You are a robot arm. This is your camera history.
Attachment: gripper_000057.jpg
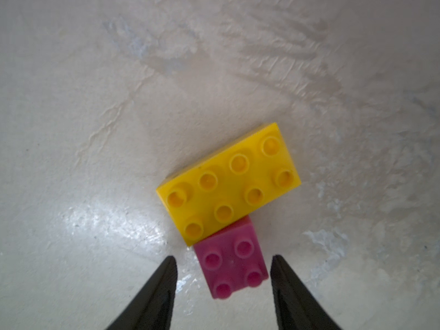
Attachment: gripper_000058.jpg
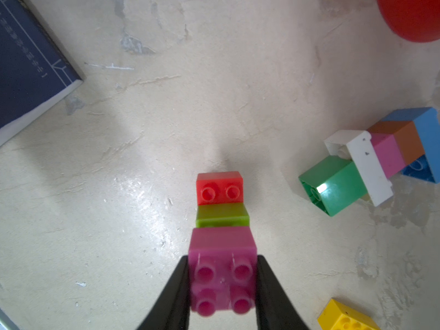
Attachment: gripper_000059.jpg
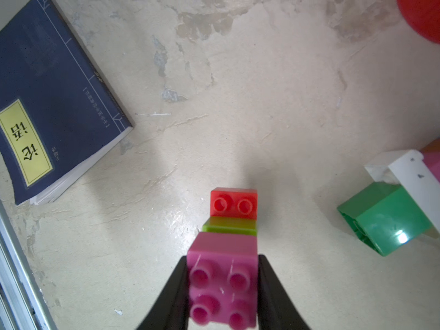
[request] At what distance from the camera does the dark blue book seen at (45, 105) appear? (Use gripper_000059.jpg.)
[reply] 205 millimetres
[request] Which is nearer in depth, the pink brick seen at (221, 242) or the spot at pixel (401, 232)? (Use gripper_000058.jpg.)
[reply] the pink brick seen at (221, 242)
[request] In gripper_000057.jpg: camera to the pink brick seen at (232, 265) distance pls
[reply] 96 millimetres
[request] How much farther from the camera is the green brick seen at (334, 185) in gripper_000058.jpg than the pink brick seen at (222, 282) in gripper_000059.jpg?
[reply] 74 millimetres
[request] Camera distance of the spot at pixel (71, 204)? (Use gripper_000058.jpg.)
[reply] 180 millimetres
